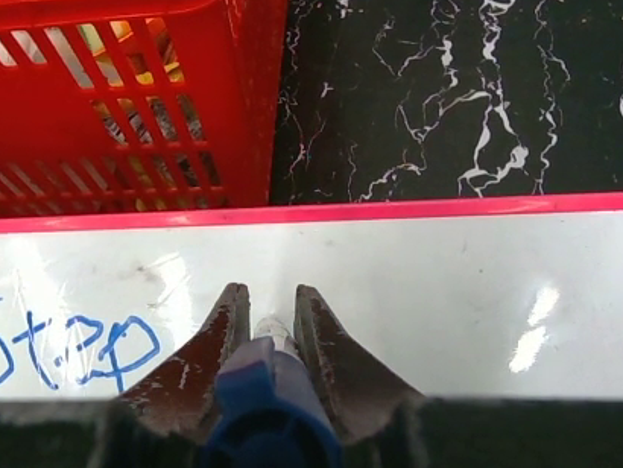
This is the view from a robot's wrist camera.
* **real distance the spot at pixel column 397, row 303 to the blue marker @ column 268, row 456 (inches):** 5.5
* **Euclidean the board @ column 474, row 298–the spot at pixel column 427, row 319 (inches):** 0.7
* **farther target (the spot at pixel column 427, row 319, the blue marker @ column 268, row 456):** spot at pixel column 427, row 319
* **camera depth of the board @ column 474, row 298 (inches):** 7.9
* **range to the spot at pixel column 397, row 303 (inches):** 8.1
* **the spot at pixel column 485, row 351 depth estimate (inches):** 8.0
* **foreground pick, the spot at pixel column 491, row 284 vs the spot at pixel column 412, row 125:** spot at pixel column 491, row 284
